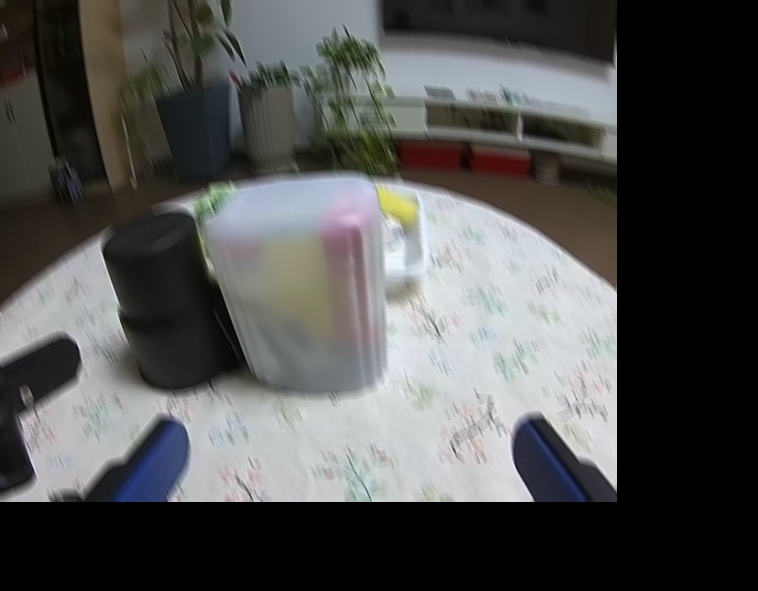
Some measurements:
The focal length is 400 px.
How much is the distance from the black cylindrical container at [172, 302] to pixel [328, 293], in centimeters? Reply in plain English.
A string stretched from the black cylindrical container at [172, 302] to pixel [328, 293] would measure 10.2 cm.
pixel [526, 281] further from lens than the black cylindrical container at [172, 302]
yes
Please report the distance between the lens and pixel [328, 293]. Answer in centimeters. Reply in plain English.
By my estimate, pixel [328, 293] is 21.7 cm from the camera.
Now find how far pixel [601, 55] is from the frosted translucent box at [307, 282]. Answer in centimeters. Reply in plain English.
The distance separating the frosted translucent box at [307, 282] and pixel [601, 55] is roughly 235.3 cm.
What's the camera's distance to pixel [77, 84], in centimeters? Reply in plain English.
From the viewpoint of this photo, pixel [77, 84] is 204.4 cm away.
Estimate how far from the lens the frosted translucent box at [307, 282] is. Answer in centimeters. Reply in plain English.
Along the camera's viewing axis, the frosted translucent box at [307, 282] is 21.6 cm out.
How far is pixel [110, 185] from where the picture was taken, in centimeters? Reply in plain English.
The picture puts pixel [110, 185] at a depth of 232.1 cm.
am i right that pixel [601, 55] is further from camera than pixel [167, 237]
yes
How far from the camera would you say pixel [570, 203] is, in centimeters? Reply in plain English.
Measured from the camera, pixel [570, 203] is 160.5 cm away.
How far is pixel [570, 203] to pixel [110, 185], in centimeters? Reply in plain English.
As the crow flies, pixel [570, 203] to pixel [110, 185] is 265.2 cm.
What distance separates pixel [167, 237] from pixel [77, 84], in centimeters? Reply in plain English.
The 3D distance between pixel [167, 237] and pixel [77, 84] comes to 253.0 cm.
